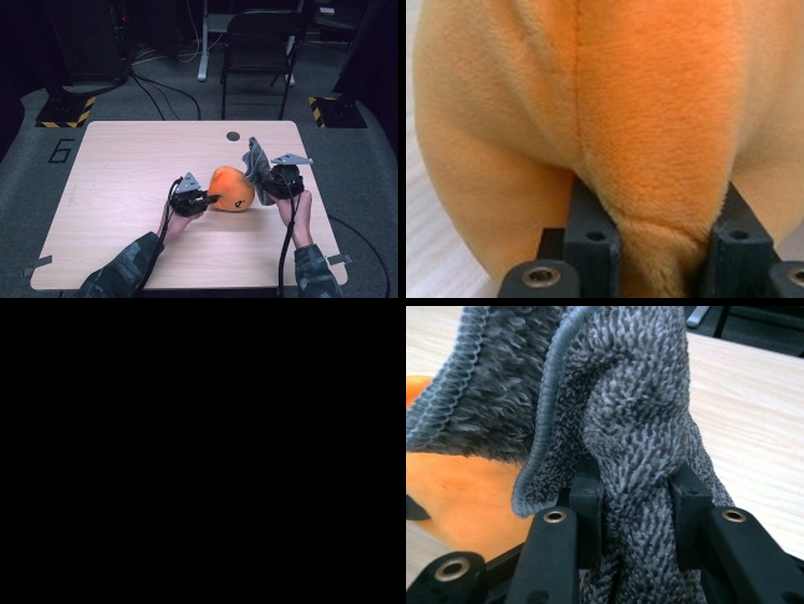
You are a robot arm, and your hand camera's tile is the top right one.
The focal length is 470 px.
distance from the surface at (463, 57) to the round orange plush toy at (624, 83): 3 cm
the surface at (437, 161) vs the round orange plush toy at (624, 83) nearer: the round orange plush toy at (624, 83)
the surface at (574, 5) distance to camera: 8 cm
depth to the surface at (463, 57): 8 cm
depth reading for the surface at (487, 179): 10 cm
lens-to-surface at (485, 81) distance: 8 cm
